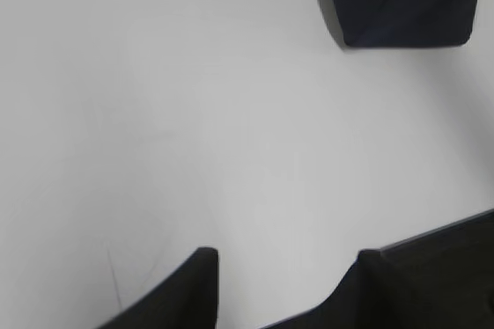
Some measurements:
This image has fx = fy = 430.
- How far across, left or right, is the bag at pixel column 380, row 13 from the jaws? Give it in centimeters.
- About 9.2 cm right.
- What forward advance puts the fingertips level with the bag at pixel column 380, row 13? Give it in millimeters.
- 352 mm from the fingertips.
